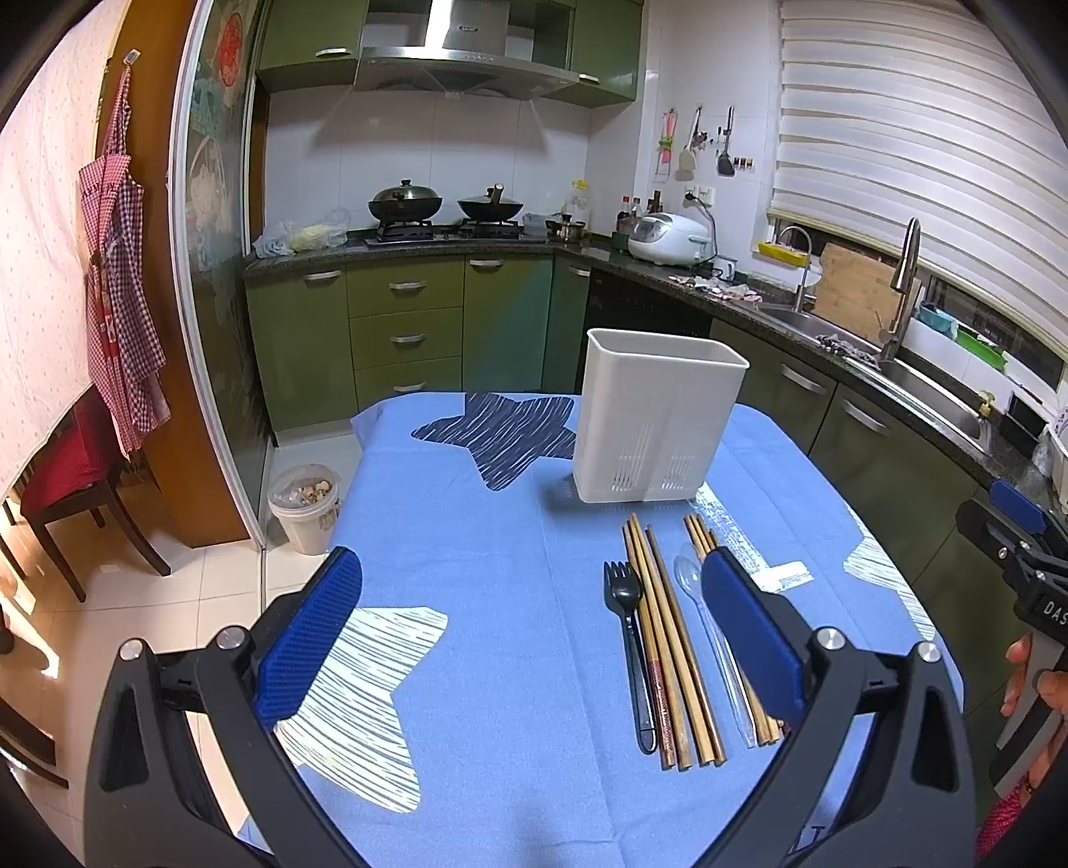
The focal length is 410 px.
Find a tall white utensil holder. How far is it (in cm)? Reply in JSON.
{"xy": [658, 396], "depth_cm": 33.4}
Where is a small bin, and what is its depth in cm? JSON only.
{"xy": [306, 519], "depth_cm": 106.6}
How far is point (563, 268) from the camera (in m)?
1.621
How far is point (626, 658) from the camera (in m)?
0.258
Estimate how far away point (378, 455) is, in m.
0.441
